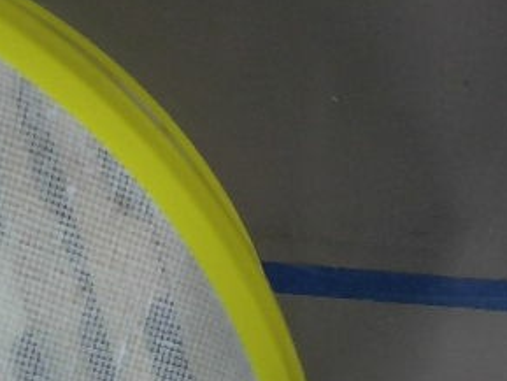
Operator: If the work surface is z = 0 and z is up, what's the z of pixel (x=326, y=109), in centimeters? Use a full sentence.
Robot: Measured up from the work surface, pixel (x=326, y=109) is at 0.0 cm.
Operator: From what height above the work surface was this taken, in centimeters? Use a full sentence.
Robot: The lens's height over the work surface is 24.4 cm.
